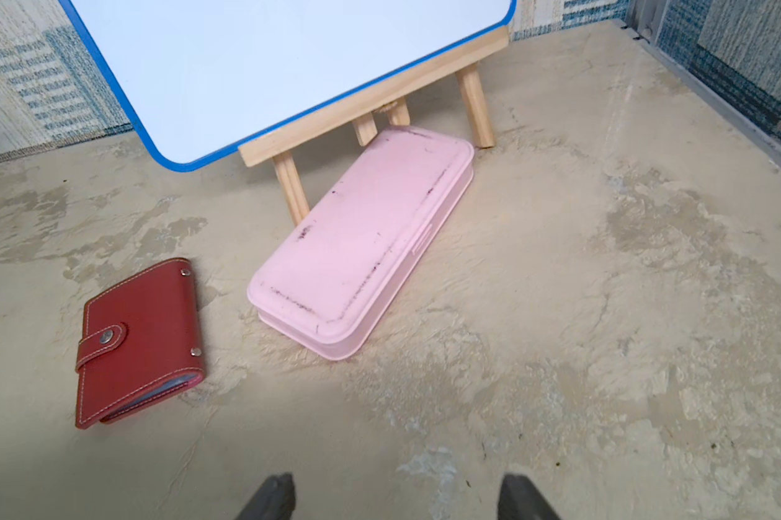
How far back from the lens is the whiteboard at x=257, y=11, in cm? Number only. 27.5
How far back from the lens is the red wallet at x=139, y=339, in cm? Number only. 29.0
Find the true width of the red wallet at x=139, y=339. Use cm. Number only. 8.6
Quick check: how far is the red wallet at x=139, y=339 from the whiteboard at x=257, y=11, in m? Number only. 0.222
